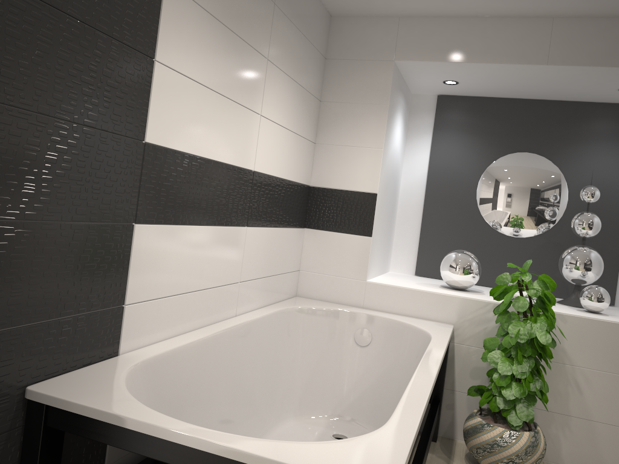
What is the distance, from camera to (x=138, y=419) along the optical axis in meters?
1.33

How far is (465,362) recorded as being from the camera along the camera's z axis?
3175mm

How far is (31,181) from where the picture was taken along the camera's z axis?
1.39 meters

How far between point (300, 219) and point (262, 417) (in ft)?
4.02

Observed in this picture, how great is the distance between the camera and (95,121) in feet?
5.19

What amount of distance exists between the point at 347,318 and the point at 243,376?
88 centimetres

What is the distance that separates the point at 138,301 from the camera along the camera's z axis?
1.89 metres

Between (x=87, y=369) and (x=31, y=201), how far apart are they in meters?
0.57

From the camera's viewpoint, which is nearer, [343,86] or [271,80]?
[271,80]

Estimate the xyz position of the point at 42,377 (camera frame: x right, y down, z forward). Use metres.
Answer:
(-0.75, 0.46, 1.51)

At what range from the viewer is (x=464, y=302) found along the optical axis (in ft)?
10.5

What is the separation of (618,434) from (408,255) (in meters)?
1.77

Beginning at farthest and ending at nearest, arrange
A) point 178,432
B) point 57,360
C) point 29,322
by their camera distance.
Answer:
point 57,360
point 29,322
point 178,432

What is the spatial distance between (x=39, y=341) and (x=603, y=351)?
9.23ft

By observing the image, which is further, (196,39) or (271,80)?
(271,80)

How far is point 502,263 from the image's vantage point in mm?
3901

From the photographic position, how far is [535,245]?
383cm

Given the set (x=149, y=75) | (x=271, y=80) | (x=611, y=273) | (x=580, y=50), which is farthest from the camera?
(x=611, y=273)

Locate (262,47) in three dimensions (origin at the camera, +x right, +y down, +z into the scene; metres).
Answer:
(-0.23, -0.81, 2.59)

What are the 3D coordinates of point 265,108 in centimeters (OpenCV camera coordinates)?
(-22, -54, 270)

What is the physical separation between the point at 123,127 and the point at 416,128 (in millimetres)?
2858

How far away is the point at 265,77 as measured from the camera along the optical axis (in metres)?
2.67

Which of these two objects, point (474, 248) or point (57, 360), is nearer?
point (57, 360)
